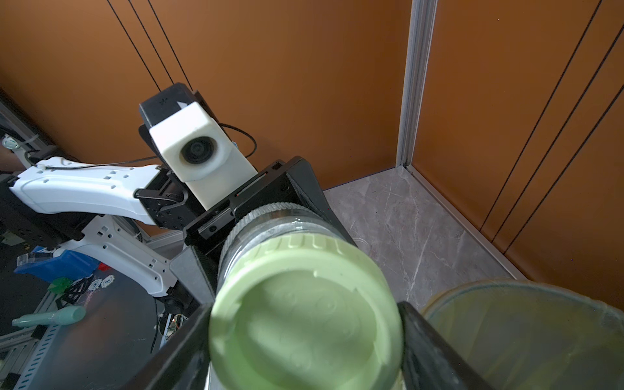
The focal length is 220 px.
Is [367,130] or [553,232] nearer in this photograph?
[553,232]

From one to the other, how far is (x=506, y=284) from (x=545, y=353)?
0.310 feet

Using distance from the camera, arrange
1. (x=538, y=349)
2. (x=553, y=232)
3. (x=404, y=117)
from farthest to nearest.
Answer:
(x=404, y=117)
(x=553, y=232)
(x=538, y=349)

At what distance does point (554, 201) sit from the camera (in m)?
0.41

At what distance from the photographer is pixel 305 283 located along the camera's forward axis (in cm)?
8.4

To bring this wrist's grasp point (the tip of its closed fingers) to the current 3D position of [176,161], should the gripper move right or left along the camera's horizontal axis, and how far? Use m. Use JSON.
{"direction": "left", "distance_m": 0.071}

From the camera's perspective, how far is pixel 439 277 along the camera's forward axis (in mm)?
525

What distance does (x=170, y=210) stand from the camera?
10.02 inches

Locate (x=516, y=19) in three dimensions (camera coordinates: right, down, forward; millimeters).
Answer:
(380, -286, 391)

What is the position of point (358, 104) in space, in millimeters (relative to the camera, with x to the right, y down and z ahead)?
(168, -252, 688)

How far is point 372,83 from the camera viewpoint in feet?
2.16

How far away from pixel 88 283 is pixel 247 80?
783 millimetres

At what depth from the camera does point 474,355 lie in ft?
0.96

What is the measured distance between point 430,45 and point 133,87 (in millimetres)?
777

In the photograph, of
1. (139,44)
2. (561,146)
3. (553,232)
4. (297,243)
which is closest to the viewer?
(297,243)

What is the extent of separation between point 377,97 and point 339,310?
2.342ft

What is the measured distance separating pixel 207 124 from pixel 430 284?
1.917 ft

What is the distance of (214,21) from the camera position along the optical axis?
49.3 cm

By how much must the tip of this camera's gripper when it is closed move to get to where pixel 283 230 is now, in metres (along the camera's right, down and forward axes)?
(-0.011, -0.033, 0.008)

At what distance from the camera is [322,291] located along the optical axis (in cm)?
8.4

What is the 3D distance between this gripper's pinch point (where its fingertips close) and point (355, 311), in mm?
22

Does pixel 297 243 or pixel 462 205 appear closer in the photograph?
pixel 297 243

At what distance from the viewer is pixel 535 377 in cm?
26.2

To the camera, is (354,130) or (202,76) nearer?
(202,76)

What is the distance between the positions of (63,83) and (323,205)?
705mm

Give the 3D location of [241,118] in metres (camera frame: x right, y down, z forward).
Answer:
(-0.185, -0.195, 0.632)

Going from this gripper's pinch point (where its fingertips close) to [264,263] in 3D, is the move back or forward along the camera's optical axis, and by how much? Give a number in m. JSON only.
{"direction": "back", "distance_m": 0.017}
